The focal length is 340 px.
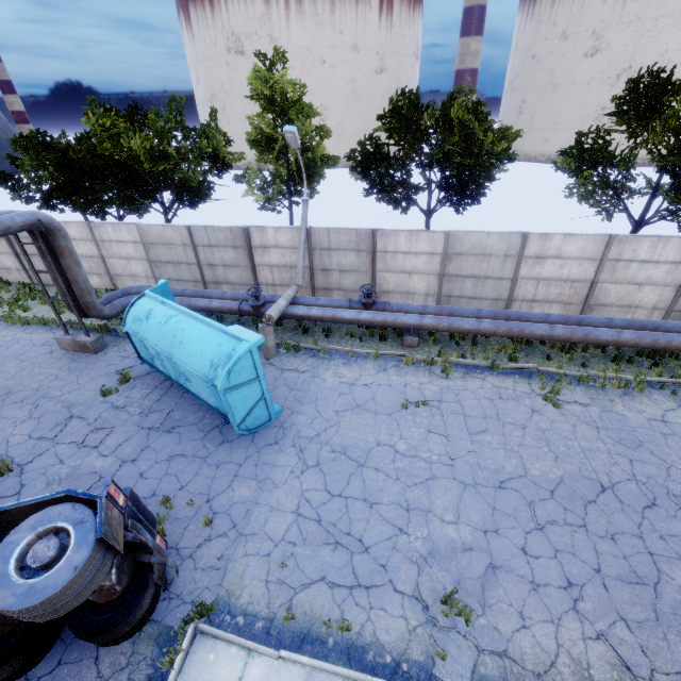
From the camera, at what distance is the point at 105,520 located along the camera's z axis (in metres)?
4.81

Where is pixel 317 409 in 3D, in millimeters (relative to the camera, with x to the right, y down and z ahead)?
(-707, 2121, 10523)

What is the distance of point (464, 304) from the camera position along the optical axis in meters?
15.0

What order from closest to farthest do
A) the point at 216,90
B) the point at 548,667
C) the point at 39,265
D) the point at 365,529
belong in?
1. the point at 548,667
2. the point at 365,529
3. the point at 39,265
4. the point at 216,90

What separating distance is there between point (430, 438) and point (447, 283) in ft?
25.4

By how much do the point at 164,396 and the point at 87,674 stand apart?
694 cm

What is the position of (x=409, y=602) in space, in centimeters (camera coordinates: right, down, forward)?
(124, 476, 618)

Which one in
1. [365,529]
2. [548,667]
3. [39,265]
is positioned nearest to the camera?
[548,667]

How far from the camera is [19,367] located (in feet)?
42.5

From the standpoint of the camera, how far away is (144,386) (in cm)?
1170

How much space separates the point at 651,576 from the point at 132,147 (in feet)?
74.6

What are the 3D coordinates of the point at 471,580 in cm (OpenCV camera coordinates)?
(246, 450, 638)

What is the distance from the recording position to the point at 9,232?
34.5 feet

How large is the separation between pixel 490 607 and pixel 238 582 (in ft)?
15.2

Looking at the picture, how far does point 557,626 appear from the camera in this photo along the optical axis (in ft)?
19.1

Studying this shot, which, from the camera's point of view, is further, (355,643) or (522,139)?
(522,139)

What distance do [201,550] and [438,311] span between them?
10.7 metres

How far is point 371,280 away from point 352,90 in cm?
6993

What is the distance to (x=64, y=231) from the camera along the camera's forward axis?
39.6 ft

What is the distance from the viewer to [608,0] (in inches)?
2142

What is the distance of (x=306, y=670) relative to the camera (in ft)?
17.9

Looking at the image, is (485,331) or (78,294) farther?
(78,294)

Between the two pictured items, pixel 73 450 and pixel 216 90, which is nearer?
pixel 73 450
